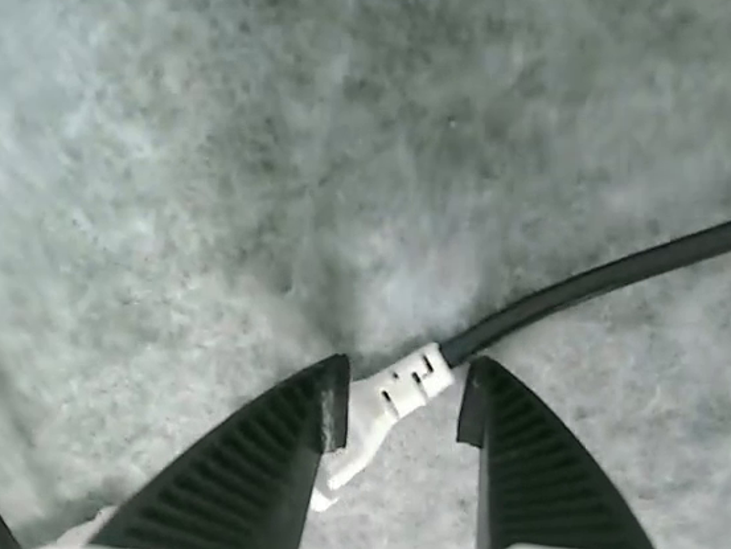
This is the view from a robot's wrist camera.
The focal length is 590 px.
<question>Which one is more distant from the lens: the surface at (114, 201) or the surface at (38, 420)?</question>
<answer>the surface at (38, 420)</answer>
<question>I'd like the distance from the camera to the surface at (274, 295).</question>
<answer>around 119 mm</answer>
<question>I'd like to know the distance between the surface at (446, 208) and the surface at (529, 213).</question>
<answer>around 15 mm</answer>
